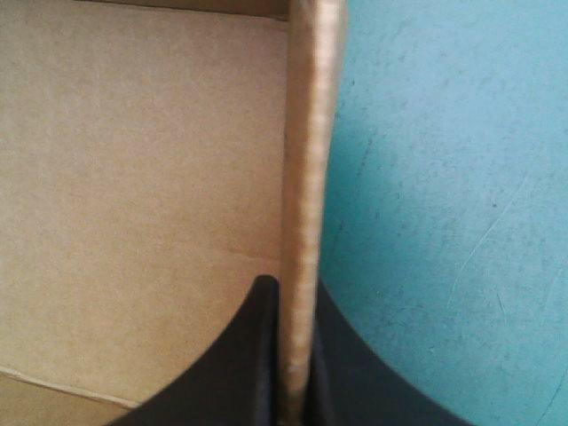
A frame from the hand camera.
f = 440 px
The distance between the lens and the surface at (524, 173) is 24.8 centimeters.
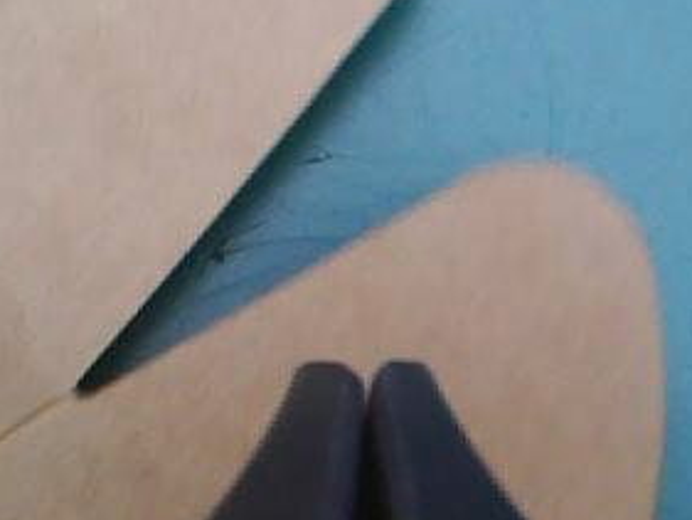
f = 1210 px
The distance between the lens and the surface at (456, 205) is 21.6 centimeters.
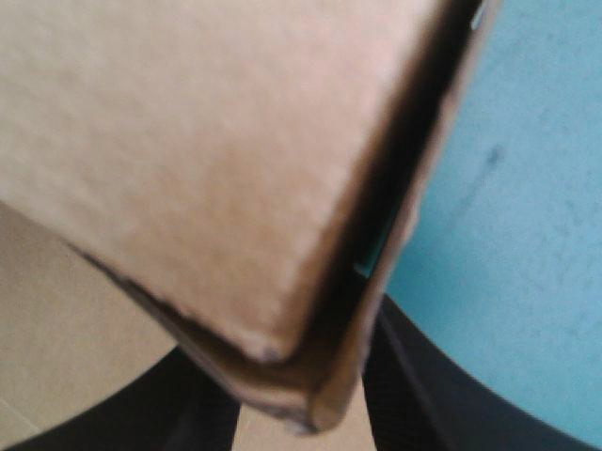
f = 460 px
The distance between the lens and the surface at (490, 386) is 22.5 centimeters.
